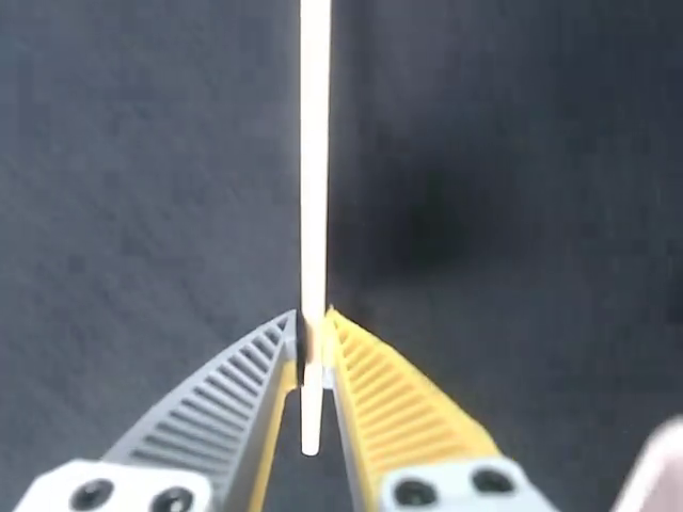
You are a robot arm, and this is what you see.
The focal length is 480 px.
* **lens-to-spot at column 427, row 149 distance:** 0.13 m
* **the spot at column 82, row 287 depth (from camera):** 0.15 m
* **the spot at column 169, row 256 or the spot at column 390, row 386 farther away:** The spot at column 169, row 256
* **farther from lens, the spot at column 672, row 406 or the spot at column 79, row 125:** The spot at column 672, row 406
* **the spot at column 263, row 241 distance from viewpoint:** 0.14 m
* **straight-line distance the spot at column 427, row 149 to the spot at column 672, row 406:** 0.14 m
